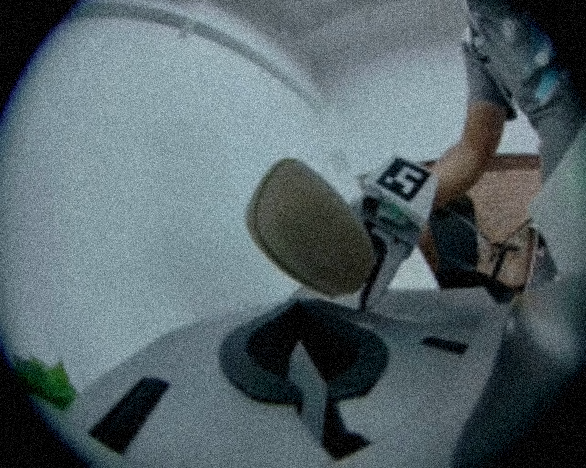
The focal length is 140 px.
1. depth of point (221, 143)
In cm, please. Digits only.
38.8
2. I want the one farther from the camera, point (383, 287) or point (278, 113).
point (278, 113)
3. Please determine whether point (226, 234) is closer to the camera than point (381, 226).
No
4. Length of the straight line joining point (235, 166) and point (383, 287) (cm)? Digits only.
52.1
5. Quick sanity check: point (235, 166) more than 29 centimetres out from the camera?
Yes
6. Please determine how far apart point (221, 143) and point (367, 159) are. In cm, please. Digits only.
118.7
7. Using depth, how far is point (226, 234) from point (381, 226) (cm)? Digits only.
40.6
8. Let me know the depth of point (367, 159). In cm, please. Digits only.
108.6
